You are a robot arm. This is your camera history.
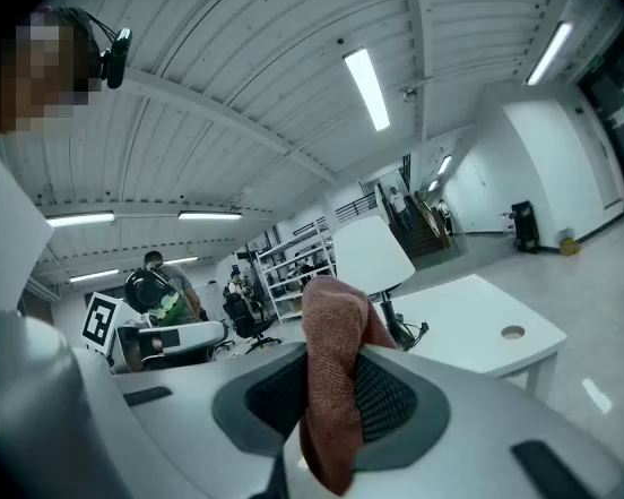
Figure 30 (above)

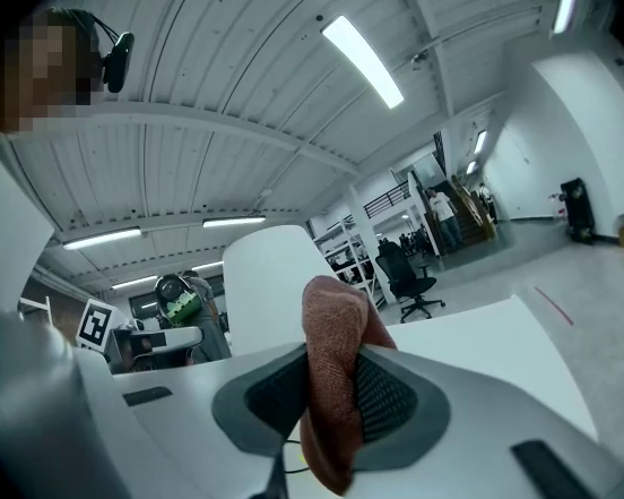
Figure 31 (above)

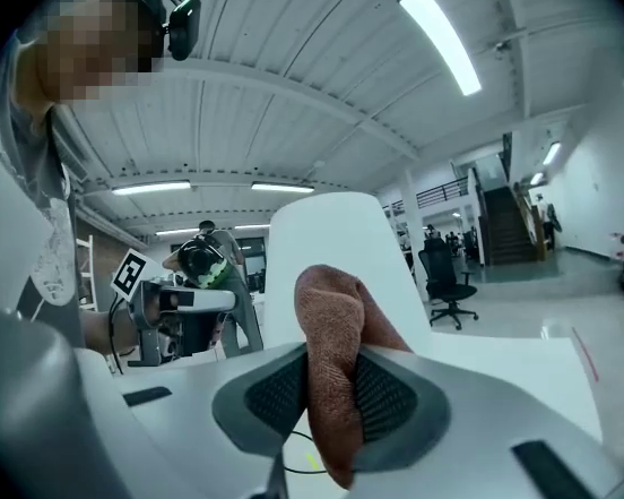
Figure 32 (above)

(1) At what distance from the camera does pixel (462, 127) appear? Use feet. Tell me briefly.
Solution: Estimated at 6 feet.
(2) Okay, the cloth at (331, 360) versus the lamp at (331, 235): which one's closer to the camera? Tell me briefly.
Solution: The cloth is the nearer one.
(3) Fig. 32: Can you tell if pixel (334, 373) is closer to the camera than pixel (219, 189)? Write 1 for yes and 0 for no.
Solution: 1
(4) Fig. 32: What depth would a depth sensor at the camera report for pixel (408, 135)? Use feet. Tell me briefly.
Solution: The depth is 8 feet.
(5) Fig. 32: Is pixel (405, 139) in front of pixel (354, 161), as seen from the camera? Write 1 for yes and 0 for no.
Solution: 1
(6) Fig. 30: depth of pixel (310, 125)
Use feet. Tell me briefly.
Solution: Close to 7 feet.
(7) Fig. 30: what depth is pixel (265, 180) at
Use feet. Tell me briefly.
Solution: It's 10 feet away.
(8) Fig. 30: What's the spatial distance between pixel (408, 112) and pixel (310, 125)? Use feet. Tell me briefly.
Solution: About 5 feet.
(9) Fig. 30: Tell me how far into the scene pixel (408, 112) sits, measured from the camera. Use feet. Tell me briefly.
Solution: Maybe 7 feet.
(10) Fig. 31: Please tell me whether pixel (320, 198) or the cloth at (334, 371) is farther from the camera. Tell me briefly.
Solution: That's pixel (320, 198).
